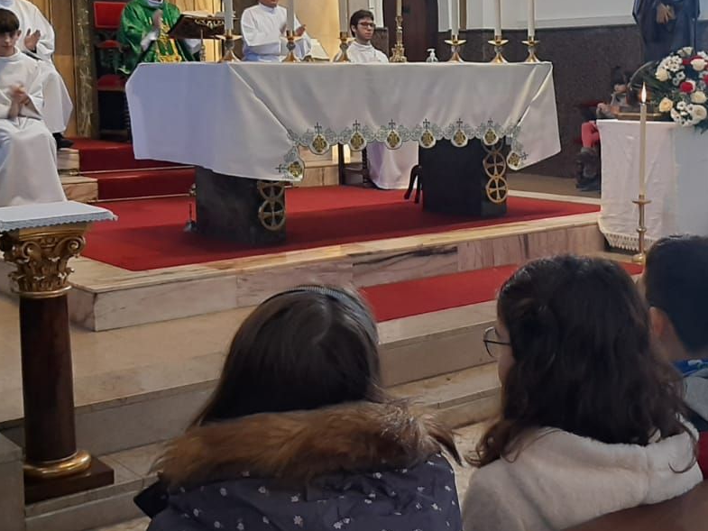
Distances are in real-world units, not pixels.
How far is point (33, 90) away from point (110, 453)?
368cm

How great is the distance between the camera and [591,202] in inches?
282

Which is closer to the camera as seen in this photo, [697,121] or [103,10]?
[697,121]

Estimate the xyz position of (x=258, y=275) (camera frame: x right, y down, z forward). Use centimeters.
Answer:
(-42, 4, 509)

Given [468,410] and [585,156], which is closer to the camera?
[468,410]

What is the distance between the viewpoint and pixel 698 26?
8.93 meters

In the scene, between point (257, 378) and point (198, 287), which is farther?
point (198, 287)

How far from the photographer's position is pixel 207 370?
411cm

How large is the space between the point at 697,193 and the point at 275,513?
484 centimetres

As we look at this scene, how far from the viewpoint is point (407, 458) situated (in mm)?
1362

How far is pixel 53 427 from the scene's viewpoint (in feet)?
11.2

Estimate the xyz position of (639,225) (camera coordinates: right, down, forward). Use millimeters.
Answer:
(1434, -195, 5414)

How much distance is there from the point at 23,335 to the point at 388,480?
2239 mm

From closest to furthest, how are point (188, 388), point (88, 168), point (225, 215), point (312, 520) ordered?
point (312, 520)
point (188, 388)
point (225, 215)
point (88, 168)

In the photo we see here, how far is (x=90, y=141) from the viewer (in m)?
8.74

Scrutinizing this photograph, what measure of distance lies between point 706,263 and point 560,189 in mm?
7115

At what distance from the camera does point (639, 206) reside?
17.5ft

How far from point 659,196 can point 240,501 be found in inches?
186

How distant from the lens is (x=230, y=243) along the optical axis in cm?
578

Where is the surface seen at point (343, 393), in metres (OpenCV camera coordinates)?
(-0.01, 0.17, 1.46)

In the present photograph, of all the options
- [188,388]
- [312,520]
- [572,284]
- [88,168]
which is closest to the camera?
[312,520]

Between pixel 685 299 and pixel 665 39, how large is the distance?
742 centimetres

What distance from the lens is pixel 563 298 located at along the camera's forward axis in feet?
5.16
